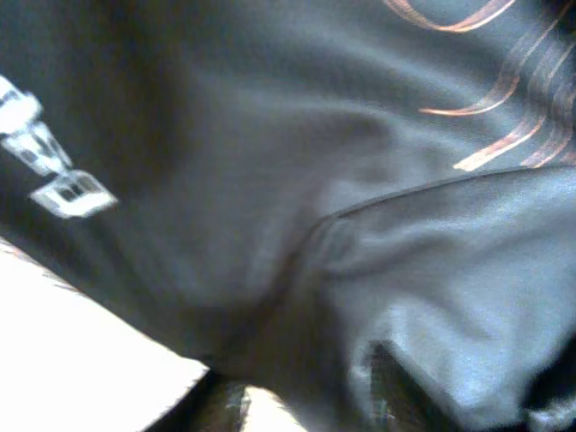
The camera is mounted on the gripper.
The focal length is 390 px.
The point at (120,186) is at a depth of 3.1 inches.
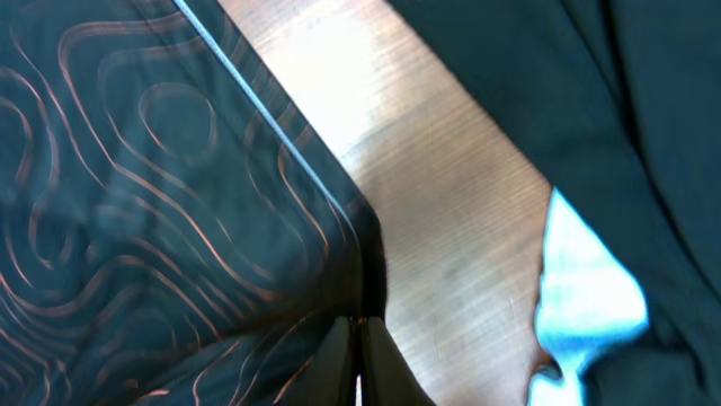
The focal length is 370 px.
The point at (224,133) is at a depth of 8.3 inches.
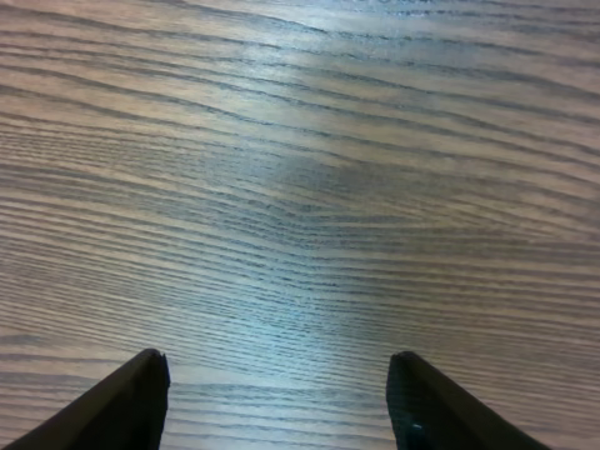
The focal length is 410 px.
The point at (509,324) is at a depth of 7.0 inches.
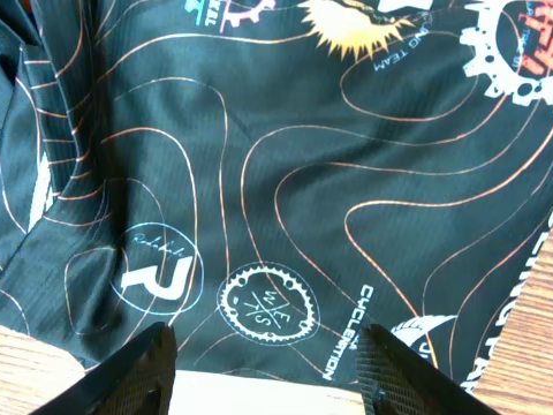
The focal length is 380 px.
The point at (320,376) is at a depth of 6.9 inches.
